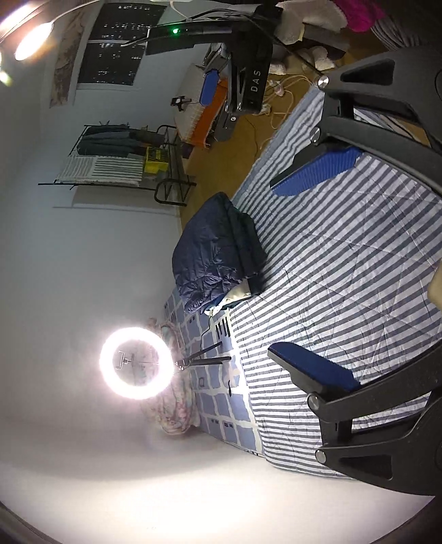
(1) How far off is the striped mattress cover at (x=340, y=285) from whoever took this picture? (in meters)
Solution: 0.396 m.
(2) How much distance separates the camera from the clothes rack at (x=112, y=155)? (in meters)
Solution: 2.107 m.
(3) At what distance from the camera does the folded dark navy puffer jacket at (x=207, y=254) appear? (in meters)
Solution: 0.642 m.
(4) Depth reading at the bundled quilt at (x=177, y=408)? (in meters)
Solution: 1.042 m.
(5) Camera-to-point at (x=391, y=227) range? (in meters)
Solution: 0.283 m.
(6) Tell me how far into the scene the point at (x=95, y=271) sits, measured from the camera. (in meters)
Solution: 1.733 m.
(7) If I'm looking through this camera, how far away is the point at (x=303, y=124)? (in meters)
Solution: 0.453 m.
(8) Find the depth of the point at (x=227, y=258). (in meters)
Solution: 0.566 m.
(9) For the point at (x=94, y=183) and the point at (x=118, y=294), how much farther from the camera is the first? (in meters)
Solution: 0.275 m.
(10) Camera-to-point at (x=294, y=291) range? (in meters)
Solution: 0.523 m.
